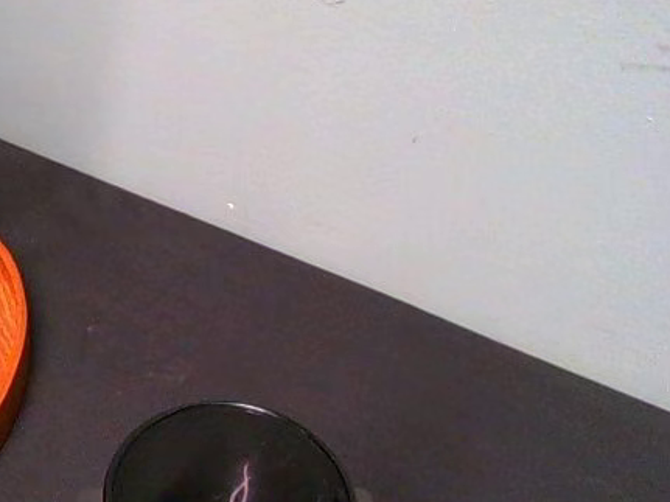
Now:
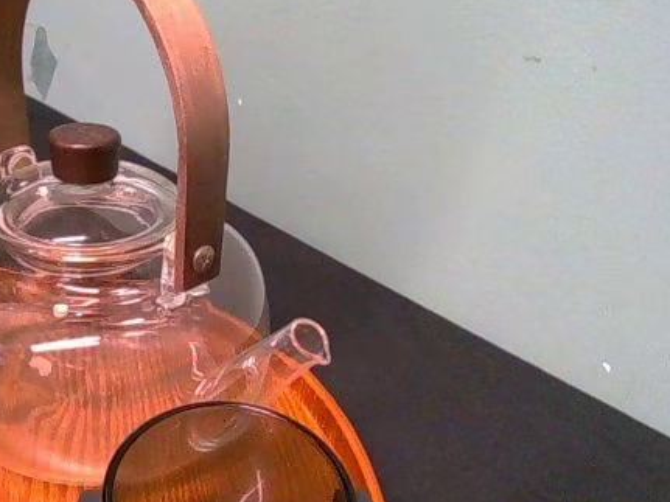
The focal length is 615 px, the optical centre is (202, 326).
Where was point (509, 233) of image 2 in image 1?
[150, 109]
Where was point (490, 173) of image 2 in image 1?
[128, 60]
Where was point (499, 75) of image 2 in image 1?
out of view
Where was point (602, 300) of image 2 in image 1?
[215, 152]
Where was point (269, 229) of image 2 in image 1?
out of view
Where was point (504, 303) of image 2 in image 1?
[158, 168]
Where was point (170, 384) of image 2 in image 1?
out of view
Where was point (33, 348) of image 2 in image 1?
out of view
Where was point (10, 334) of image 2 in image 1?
out of view
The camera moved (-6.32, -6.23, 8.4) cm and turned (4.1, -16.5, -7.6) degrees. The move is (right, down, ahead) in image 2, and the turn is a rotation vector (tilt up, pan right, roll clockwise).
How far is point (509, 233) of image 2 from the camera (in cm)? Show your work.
In image 1: (150, 109)
Lens distortion: small
Without the rotation = (150, 109) rotated by (-4.1, 16.5, 7.6) degrees = (354, 160)
Disparity in x = 354 - 509 = -155 px
Pixels from centre = 354 - 202 = 152 px
Depth = (focal length * move right - pixels from centre * move ahead) / disparity = (615 * (-6.32) - 152 * 8.4) / (-155) = (-3886.8 - 1276.8) / (-155) = -5163.6 / (-155) = 33.3 cm
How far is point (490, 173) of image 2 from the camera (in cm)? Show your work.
In image 1: (128, 60)
Lens distortion: small
Without the rotation = (128, 60) rotated by (-4.1, 16.5, 7.6) degrees = (338, 112)
Disparity in x = 338 - 490 = -152 px
Pixels from centre = 338 - 202 = 136 px
Depth = (focal length * move right - pixels from centre * move ahead) / disparity = (615 * (-6.32) - 136 * 8.4) / (-152) = (-3886.8 - 1142.4) / (-152) = -5029.2 / (-152) = 33.1 cm
